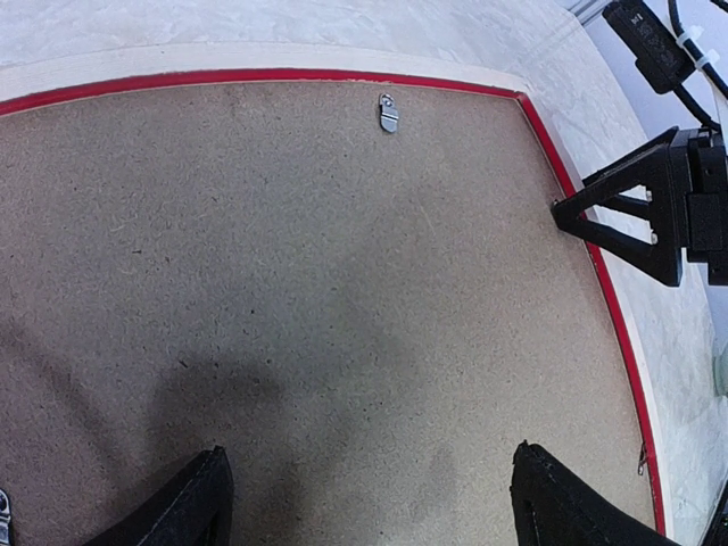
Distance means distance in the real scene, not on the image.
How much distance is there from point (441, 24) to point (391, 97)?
0.417 feet

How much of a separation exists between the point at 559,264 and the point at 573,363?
5.4 cm

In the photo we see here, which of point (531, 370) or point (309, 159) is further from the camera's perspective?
point (531, 370)

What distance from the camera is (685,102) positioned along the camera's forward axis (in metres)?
0.146

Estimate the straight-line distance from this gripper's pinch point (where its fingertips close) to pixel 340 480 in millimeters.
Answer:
24

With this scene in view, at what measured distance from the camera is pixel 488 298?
0.540 feet

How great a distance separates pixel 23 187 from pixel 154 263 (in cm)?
5.1

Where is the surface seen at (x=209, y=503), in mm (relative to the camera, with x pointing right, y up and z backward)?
(-37, -54, -79)

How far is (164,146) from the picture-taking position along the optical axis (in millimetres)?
115

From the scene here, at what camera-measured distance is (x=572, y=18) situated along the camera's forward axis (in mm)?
455

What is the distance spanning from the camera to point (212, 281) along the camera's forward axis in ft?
0.368

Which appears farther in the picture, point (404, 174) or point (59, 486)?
point (404, 174)

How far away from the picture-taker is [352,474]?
0.114 m

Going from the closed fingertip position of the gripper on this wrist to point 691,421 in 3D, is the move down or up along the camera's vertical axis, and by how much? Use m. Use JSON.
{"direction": "down", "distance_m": 0.096}

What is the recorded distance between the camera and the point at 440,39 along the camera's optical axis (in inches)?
9.29

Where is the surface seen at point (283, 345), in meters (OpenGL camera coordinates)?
(-0.024, -0.021, -0.117)

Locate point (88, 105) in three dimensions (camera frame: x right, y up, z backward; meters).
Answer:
(-0.093, 0.057, -0.104)

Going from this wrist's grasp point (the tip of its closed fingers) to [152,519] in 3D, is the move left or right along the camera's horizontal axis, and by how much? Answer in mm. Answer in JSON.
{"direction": "left", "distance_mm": 42}

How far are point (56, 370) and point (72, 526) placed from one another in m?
0.043

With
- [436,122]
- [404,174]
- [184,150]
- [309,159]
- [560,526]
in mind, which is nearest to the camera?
[560,526]

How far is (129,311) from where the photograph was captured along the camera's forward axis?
9.8 cm

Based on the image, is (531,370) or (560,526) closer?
(560,526)

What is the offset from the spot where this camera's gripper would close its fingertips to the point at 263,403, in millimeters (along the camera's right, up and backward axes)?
(-30, 14, -15)

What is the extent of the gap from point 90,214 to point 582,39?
0.596m

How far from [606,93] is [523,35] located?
163 millimetres

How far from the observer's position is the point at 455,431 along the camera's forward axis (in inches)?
5.40

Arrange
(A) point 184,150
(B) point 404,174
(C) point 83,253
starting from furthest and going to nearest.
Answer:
(B) point 404,174 → (A) point 184,150 → (C) point 83,253
